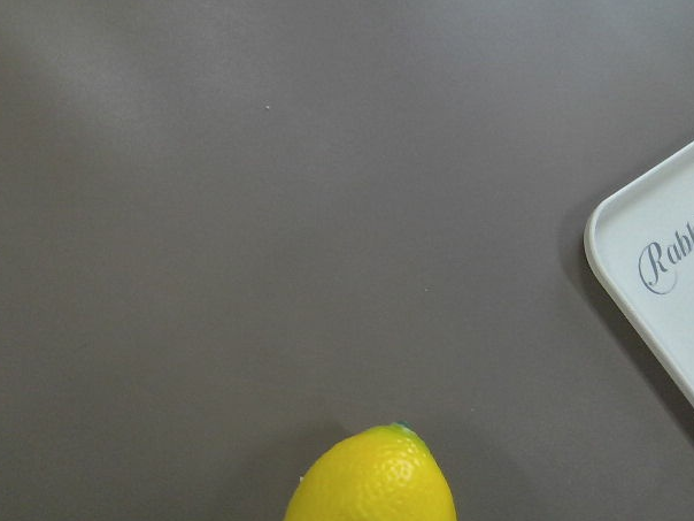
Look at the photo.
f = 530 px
what is distance of the point at (671, 469) to the camera
Report lengths in centimeters.
Roughly 27.0 cm
what is distance of the point at (418, 78) to the camera
Report lengths in centimeters.
Roughly 32.2 cm
what is distance of the point at (603, 343) to the camera
Report lengths in centimeters.
Roughly 28.6 cm
what is distance of the point at (146, 110) to the camera
Report lengths in centimeters.
Roughly 28.0 cm
